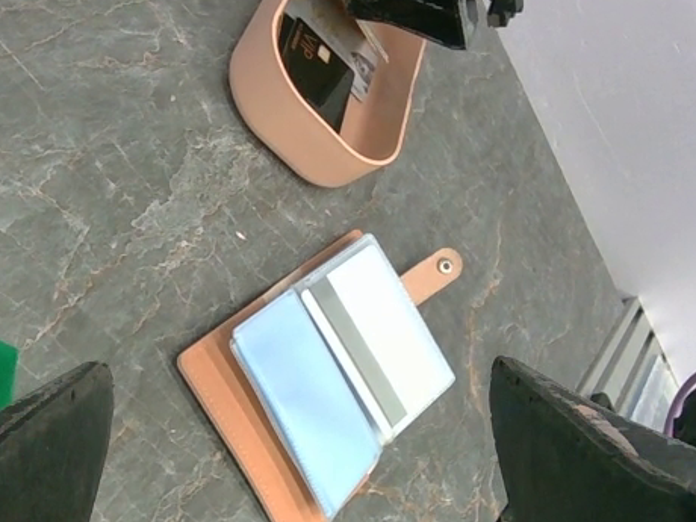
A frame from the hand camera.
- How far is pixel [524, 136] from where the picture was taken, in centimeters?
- It's roughly 65.2 centimeters from the lens.
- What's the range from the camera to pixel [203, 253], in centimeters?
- Somewhere near 30.2 centimeters.
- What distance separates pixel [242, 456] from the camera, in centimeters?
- About 27.2 centimeters from the camera.
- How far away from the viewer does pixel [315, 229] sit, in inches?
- Pixel [315, 229] sits about 14.5 inches away.
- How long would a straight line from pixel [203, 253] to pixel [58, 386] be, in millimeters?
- I get 186 millimeters.
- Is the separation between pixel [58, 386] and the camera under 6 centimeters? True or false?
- false
